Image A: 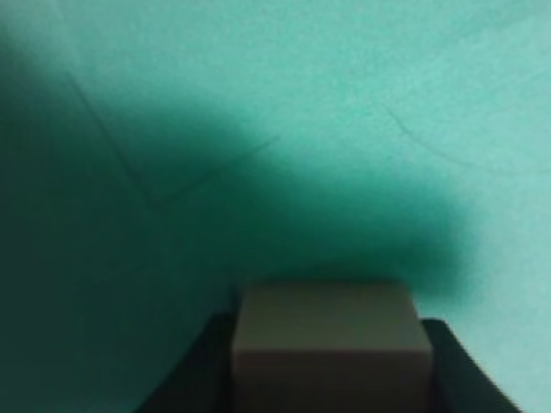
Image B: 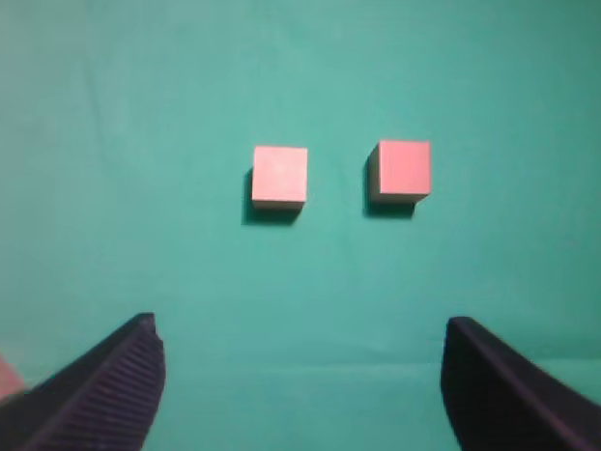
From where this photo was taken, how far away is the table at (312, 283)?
28.9 cm.

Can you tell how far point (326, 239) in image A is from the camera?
12.4 cm.

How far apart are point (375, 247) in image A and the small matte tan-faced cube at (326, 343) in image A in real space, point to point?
2.9 cm.

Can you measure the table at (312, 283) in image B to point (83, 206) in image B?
14.6 cm.

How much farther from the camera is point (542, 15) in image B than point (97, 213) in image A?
20.1 cm.

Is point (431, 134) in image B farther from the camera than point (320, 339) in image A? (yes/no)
Yes.

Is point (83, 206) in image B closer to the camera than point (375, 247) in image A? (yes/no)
No.

